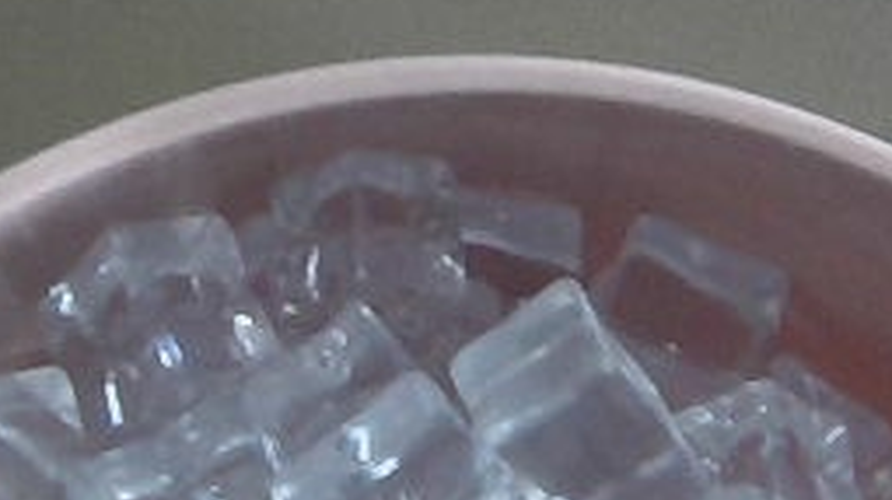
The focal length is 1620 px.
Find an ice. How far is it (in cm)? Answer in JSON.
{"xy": [561, 400], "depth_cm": 19.3}
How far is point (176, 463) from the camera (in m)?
0.199
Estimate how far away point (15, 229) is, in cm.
17.0
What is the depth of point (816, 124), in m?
0.161
